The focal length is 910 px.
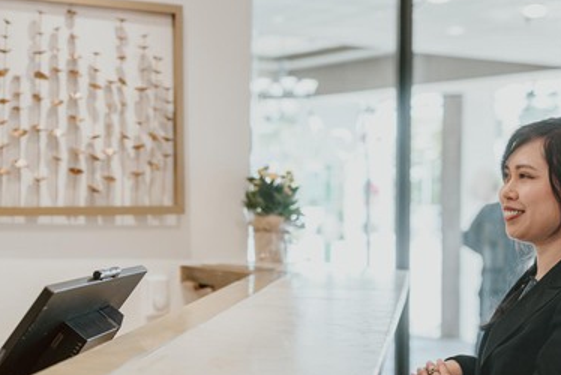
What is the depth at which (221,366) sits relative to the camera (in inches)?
55.3

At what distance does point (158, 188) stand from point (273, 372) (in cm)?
235

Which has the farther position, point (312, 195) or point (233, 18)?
point (312, 195)

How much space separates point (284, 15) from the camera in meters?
5.04

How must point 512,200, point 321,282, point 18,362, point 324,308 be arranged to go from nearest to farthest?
point 18,362, point 512,200, point 324,308, point 321,282

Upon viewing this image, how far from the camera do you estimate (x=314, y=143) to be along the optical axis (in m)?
5.17

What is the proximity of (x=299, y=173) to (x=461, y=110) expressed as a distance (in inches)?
39.2

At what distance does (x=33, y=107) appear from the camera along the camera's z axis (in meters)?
3.35

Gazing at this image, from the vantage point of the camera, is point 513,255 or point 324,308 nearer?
point 324,308

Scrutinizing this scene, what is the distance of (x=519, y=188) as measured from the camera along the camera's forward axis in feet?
6.14

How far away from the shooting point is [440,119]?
531 cm

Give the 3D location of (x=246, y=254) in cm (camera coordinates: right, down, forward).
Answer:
(-15, 29, 395)

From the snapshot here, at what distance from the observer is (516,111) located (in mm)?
5274

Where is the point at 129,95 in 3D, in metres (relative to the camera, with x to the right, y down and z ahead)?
(-0.60, -0.37, 3.60)

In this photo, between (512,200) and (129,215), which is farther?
(129,215)

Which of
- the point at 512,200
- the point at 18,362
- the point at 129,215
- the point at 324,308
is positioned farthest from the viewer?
the point at 129,215

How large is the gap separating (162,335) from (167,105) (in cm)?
204

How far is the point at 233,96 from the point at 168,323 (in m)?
2.05

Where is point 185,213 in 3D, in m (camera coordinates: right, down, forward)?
(-0.40, 0.11, 3.75)

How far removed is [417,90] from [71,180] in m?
2.49

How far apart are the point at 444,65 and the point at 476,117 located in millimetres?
346

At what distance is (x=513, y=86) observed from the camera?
528 centimetres

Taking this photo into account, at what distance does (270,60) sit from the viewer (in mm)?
5041
